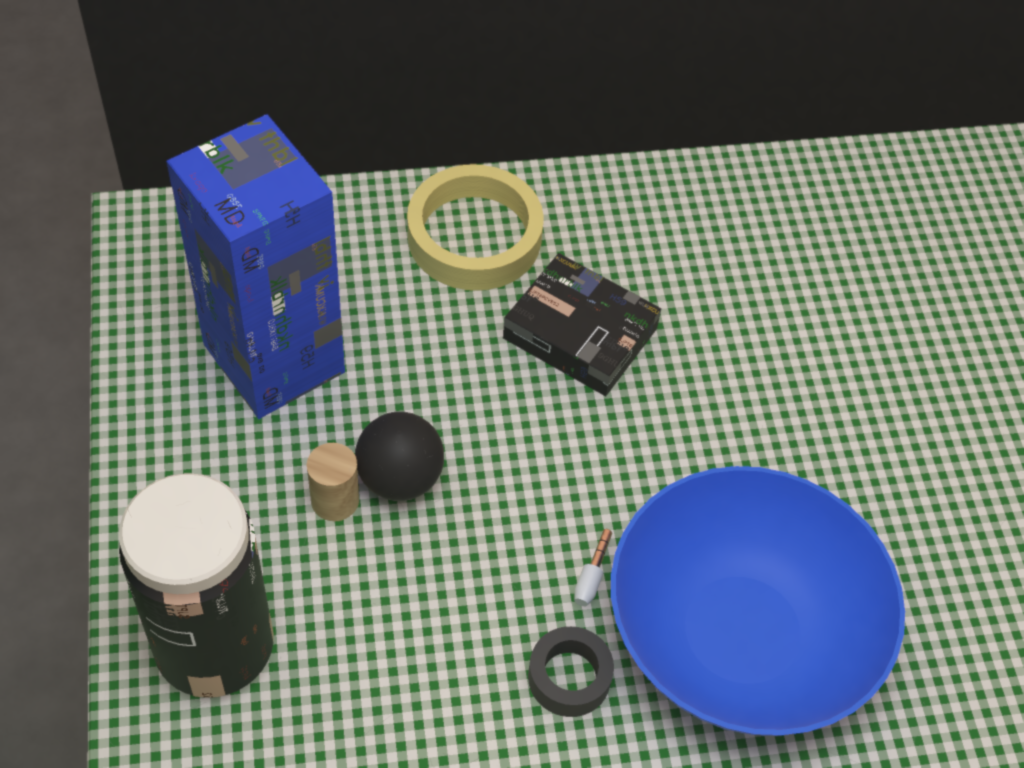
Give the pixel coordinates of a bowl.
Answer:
(757, 601)

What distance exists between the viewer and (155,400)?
1016 millimetres

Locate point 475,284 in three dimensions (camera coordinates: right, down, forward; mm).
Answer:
(-26, -70, 1074)

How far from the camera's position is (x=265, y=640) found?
2.921ft

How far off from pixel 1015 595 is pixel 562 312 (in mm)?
346

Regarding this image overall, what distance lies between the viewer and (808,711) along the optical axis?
2.929 ft

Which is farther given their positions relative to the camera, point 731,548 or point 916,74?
point 916,74

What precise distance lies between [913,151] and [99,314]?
24.40 inches

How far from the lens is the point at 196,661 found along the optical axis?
2.799ft

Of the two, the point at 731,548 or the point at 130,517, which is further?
the point at 731,548

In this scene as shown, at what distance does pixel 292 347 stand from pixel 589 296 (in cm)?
21.1

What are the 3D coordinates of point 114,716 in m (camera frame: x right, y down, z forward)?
(-0.232, 0.194, 0.893)

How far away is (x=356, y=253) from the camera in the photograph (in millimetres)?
1093

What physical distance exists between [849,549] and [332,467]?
322 millimetres

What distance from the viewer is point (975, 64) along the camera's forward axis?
1422 mm

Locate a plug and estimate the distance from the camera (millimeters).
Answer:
(592,572), 947 millimeters

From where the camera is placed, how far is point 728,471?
94.5cm

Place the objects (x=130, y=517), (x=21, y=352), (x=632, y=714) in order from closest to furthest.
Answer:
(x=130, y=517), (x=632, y=714), (x=21, y=352)

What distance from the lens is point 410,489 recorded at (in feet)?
3.116
